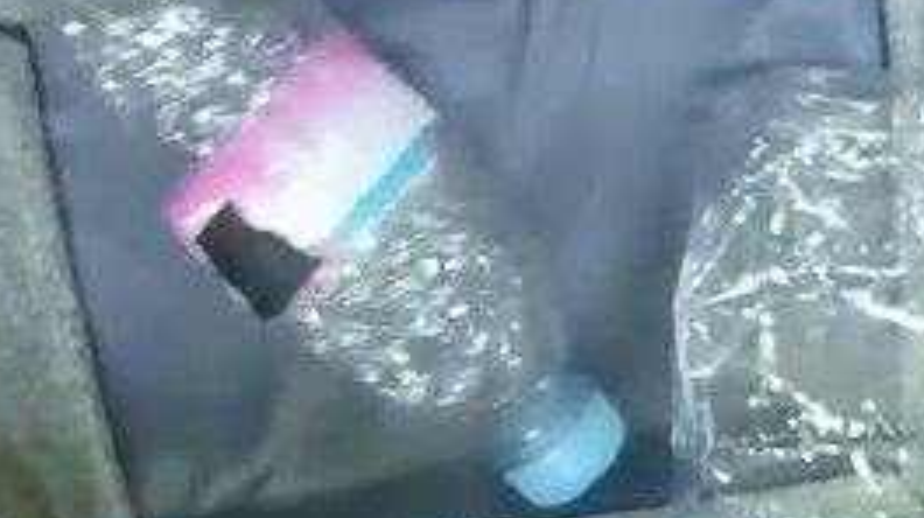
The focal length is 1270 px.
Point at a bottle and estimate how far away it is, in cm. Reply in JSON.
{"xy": [323, 204], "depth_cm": 26.0}
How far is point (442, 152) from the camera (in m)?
0.276
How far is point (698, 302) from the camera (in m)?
0.294
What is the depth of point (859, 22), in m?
0.305
